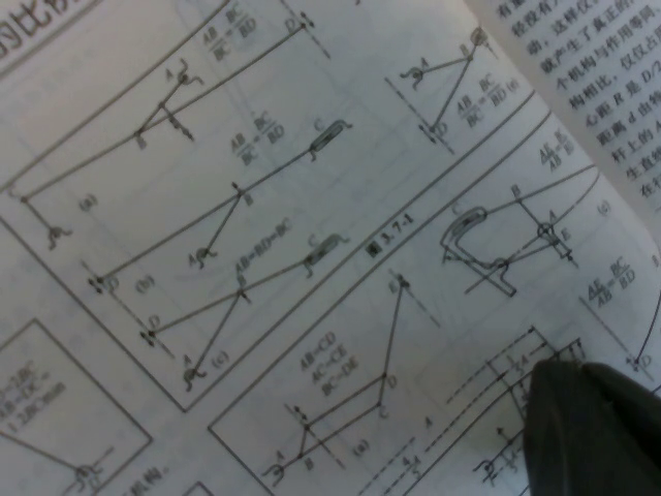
**The surface at (501, 279) vs the surface at (553, 482): is the first one farther from the camera? Answer yes or no.**
yes

**Quick one: depth of the surface at (499, 241)? (Unit: mm) A rough figure will do. Reply in plain English.**
Close to 121 millimetres.

**I want to know how far the surface at (164, 177) is from the camera. (Unit: mm) A rough figure will do. Reply in plain English.**
Depth: 109 millimetres.

**Distance of the surface at (317, 27) from the lens? (Unit: mm) A rough figure will do. Reply in plain English.**
Around 114 millimetres.

